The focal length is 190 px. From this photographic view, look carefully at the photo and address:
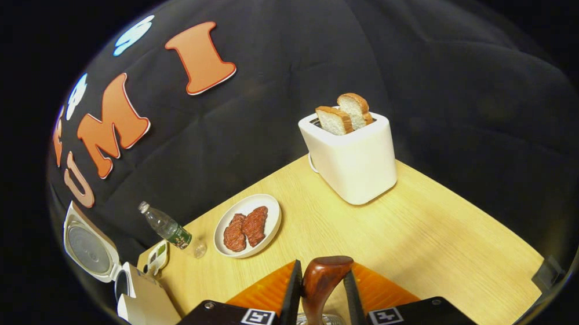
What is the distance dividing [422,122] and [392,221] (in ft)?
1.60

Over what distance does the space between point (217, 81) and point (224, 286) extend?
60.3 centimetres

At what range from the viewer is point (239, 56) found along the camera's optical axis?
0.47 metres

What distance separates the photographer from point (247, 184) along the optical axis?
66.0 centimetres

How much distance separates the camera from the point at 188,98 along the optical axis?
1.604 feet

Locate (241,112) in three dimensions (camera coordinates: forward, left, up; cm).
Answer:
(55.6, 15.2, 17.8)

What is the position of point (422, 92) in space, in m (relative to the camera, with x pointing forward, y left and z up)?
(0.461, -0.421, 0.283)

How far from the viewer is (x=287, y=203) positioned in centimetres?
43.4

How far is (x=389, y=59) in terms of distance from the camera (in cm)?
49.4

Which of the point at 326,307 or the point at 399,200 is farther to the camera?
the point at 399,200

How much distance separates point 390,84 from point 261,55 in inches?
18.25

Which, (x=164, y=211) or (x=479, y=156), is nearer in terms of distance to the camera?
(x=479, y=156)

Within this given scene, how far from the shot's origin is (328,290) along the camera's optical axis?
0.10 metres

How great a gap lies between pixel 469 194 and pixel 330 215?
58.4 centimetres

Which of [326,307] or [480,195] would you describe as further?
[480,195]

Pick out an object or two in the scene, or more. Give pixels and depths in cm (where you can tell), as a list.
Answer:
- wooden spoon (319, 302): 9.9 cm
- small plastic bottle (167, 231): 35.3 cm
- wooden table (429, 241): 18.8 cm
- rice cooker (142, 305)
- white plate (271, 224)
- white toaster (353, 157): 25.5 cm

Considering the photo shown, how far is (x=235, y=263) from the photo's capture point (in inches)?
13.41

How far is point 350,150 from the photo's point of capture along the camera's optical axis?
0.25 metres
